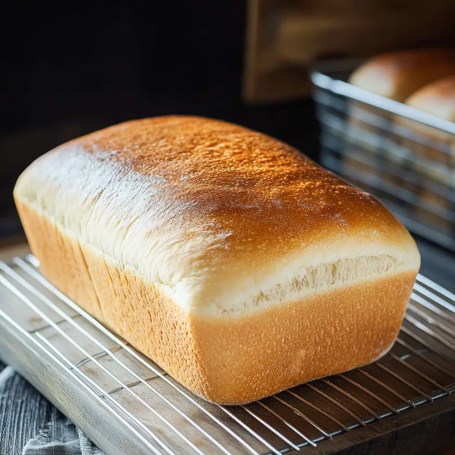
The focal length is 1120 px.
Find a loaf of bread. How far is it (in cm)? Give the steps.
Pixel: (219, 252)
Opposite edges: (17, 184), (401, 318)
Size in pixels = √((401 − 17)² + (318 − 184)²) = 407 px
True size ≈ 21.0 cm
Distance = focal length × true size / size in pixels = 1120 × 21.0 / 407 = 57.8 cm
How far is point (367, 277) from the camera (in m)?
0.576
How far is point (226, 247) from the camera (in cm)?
53.7
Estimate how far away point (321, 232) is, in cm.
55.8
